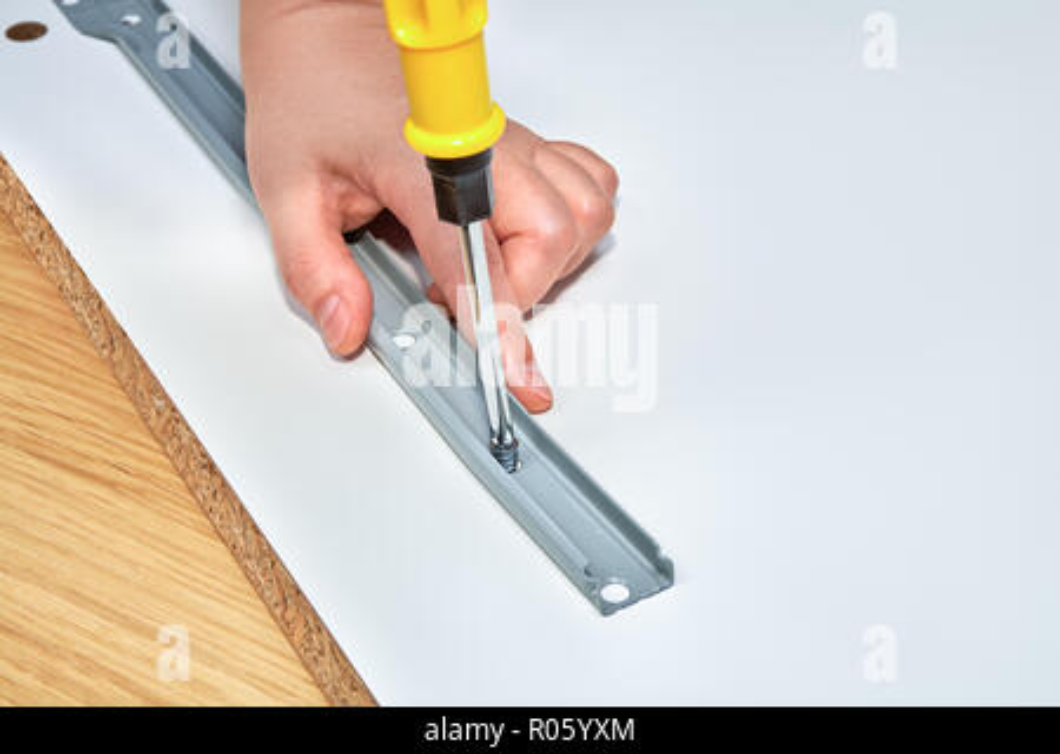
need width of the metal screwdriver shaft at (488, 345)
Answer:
approx. 0.006 metres
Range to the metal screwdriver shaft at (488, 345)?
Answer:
approx. 0.586 metres
